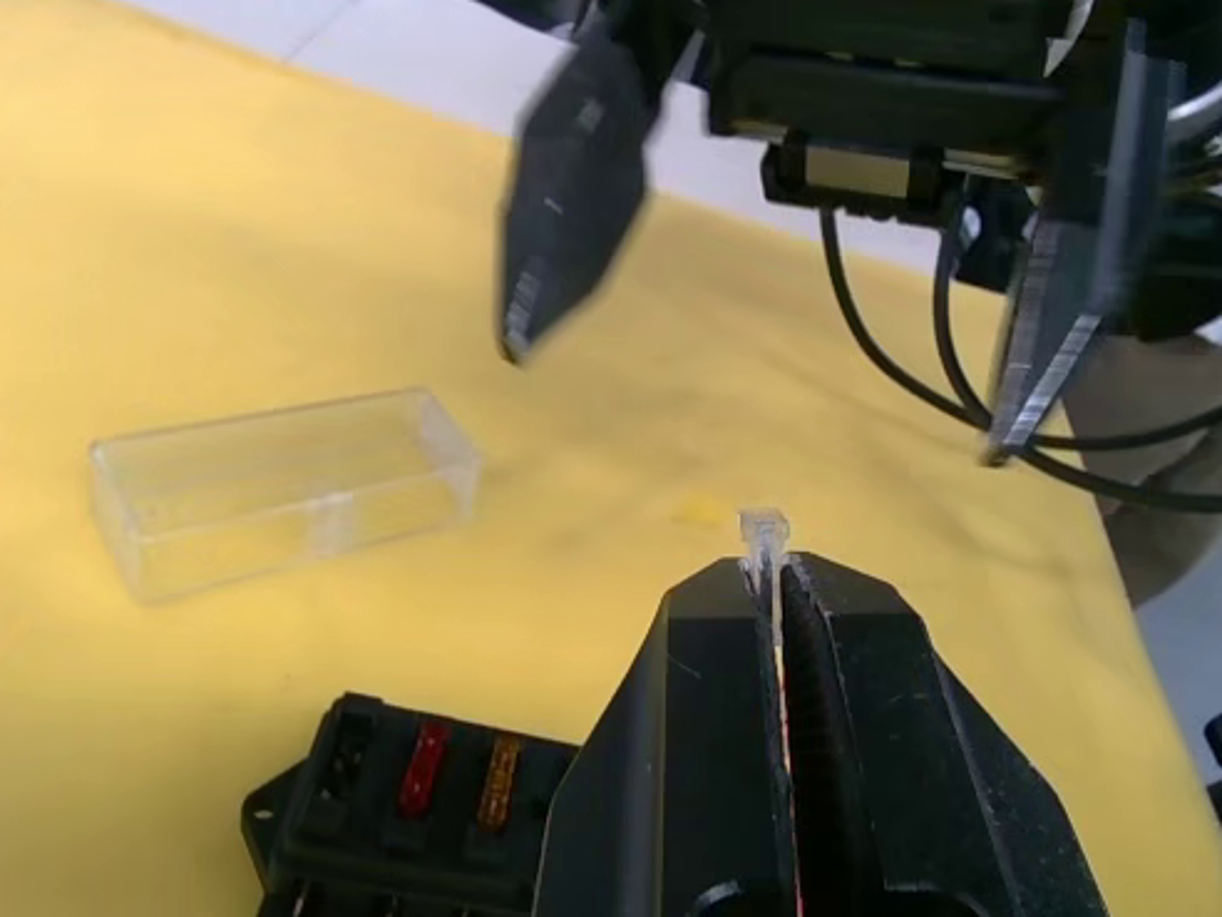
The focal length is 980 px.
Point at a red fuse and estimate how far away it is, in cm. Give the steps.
Location: (435, 736)
Edges: (410, 815), (435, 721)
Size in pixels = √((435 - 410)² + (815 - 721)²) = 97 px
Real size ≈ 2.0 cm
Depth = focal length · real size / size in pixels = 980 · 2.0 / 97 = 20.2 cm
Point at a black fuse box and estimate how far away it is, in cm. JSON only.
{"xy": [398, 843], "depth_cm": 18.5}
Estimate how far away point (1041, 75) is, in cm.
15.3
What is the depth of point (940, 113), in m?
0.161
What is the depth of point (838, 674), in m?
0.072
